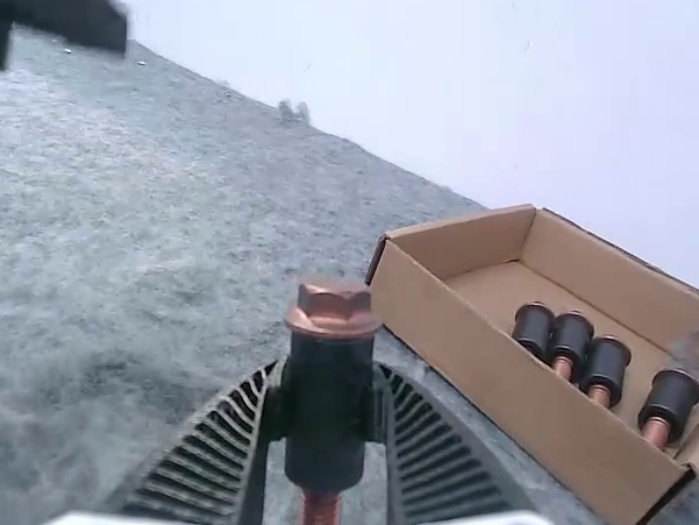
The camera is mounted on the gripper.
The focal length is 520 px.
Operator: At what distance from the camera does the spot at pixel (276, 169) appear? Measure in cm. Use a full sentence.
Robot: In this image, the depth of the spot at pixel (276, 169) is roughly 39.1 cm.
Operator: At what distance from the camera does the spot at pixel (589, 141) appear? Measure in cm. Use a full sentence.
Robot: In this image, the depth of the spot at pixel (589, 141) is roughly 38.3 cm.
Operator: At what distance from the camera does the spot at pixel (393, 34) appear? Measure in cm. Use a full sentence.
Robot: In this image, the depth of the spot at pixel (393, 34) is roughly 43.5 cm.
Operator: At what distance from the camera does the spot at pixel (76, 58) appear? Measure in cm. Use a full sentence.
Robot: In this image, the depth of the spot at pixel (76, 58) is roughly 49.5 cm.
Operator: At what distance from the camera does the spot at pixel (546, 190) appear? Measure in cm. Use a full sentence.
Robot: In this image, the depth of the spot at pixel (546, 190) is roughly 40.9 cm.
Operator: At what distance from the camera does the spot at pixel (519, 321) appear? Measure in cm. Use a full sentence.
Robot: In this image, the depth of the spot at pixel (519, 321) is roughly 26.7 cm.
